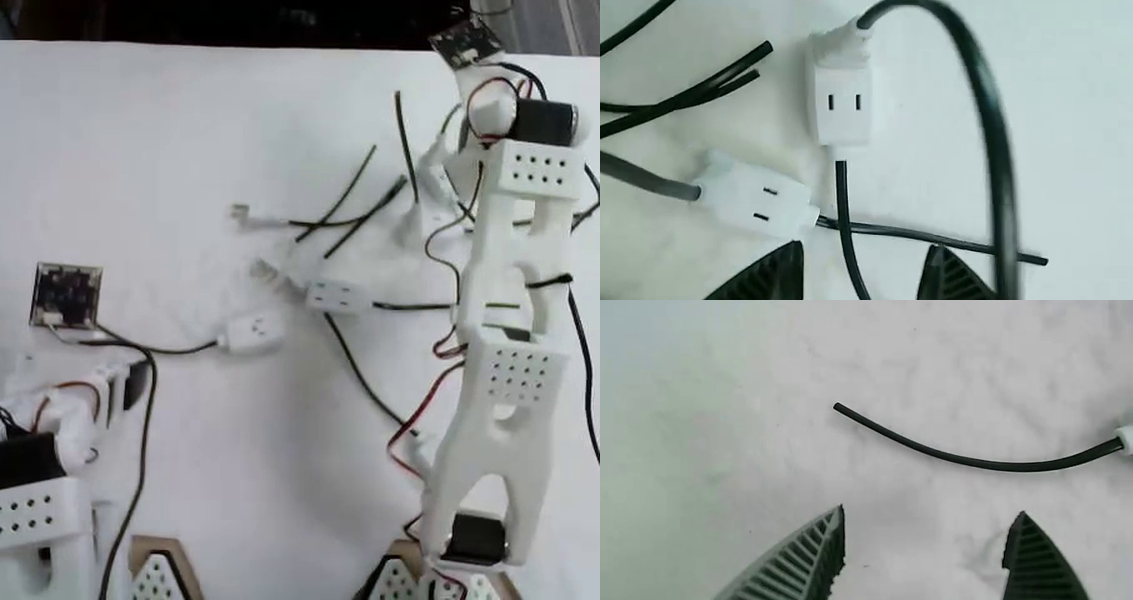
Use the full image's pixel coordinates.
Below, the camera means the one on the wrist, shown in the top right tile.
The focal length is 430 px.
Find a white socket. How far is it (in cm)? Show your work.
Location: (841, 93)
Edge pixels: (838, 28), (838, 159)
Apparent size = 159 - 28 = 131 px
True size ~ 6.2 cm
Depth = focal length * true size / apparent size = 430 * 6.2 / 131 = 20.4 cm
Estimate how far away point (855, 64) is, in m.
0.19
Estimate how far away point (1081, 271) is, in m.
0.25
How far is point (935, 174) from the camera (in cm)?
22.8
